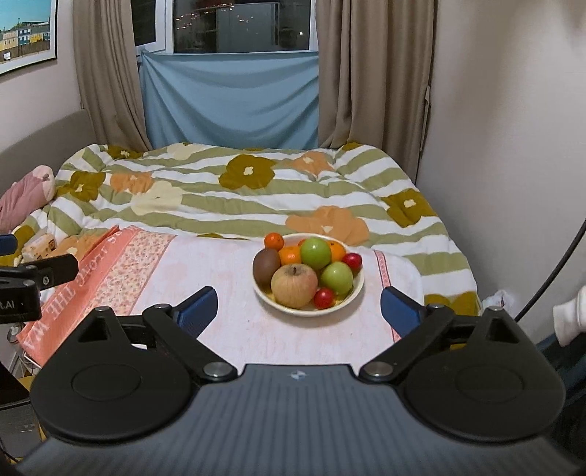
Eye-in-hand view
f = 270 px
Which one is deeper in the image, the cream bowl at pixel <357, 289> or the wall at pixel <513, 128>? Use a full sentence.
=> Between the wall at pixel <513, 128> and the cream bowl at pixel <357, 289>, the one lying at greater depth is the wall.
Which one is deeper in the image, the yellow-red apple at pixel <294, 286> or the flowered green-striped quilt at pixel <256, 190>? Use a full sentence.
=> Between the flowered green-striped quilt at pixel <256, 190> and the yellow-red apple at pixel <294, 286>, the one lying at greater depth is the flowered green-striped quilt.
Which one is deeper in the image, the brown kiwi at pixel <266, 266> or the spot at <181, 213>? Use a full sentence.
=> Between the spot at <181, 213> and the brown kiwi at pixel <266, 266>, the one lying at greater depth is the spot at <181, 213>.
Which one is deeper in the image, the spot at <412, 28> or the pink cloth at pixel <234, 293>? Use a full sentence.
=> Between the pink cloth at pixel <234, 293> and the spot at <412, 28>, the one lying at greater depth is the spot at <412, 28>.
